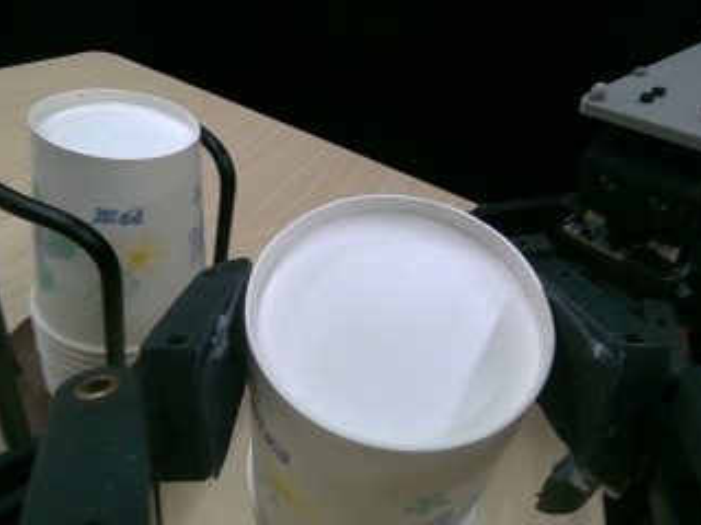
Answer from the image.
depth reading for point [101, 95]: 0.17 m
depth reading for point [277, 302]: 0.08 m
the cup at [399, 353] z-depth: 0.08 m
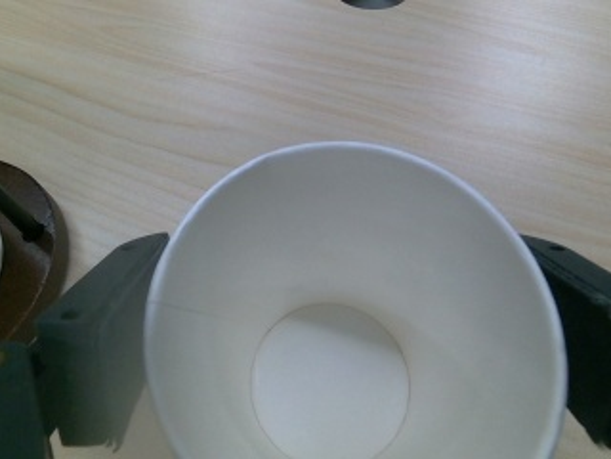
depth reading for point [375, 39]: 0.23 m
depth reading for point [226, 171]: 0.19 m
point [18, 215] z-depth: 0.15 m
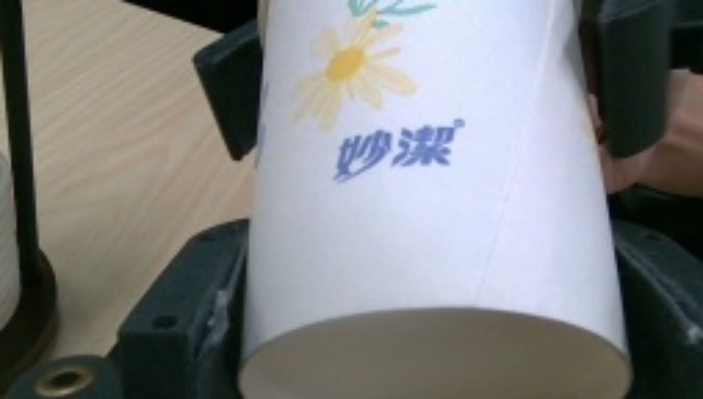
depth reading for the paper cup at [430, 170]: 0.07 m
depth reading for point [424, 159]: 0.07 m
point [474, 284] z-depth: 0.07 m
